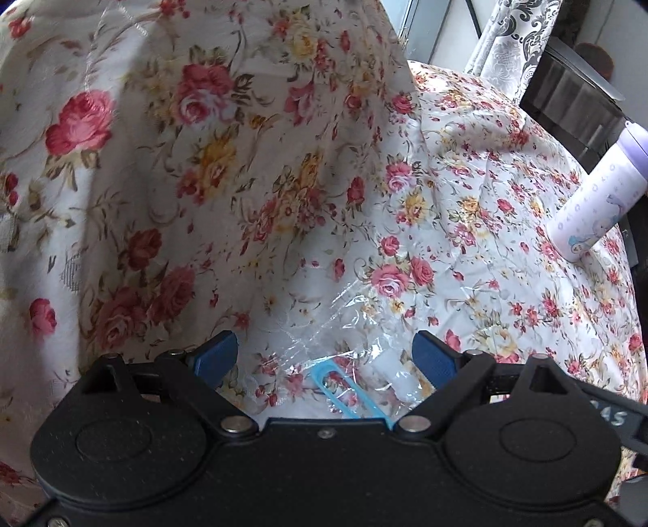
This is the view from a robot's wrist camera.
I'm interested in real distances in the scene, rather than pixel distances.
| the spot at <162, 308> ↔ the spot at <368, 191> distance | 17 centimetres |
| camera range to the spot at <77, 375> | 7 centimetres |
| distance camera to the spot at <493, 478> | 4 centimetres |
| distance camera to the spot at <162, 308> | 11 centimetres |
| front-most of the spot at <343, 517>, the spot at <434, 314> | the spot at <343, 517> |
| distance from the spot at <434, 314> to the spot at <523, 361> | 8 centimetres |
